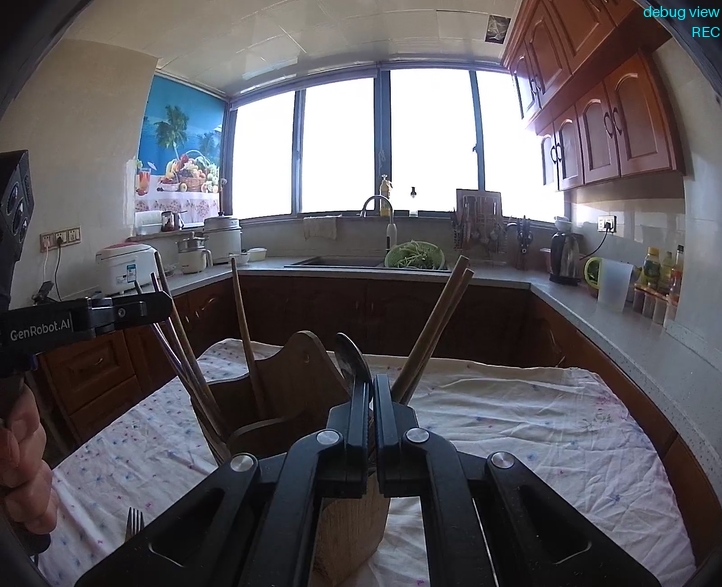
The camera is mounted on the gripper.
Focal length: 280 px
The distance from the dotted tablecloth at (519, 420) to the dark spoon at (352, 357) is 12.8in.
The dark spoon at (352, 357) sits 4.9in from the camera.
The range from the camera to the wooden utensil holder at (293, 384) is 7.2in.
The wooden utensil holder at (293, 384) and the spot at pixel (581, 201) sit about 77.3in from each other.
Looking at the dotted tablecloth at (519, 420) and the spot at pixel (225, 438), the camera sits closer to the spot at pixel (225, 438).
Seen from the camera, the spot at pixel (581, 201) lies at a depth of 50.9in.
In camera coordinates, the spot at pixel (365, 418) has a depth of 3.6in.
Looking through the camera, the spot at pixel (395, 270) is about 47.0in away.
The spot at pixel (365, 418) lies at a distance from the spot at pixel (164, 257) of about 70.3in.
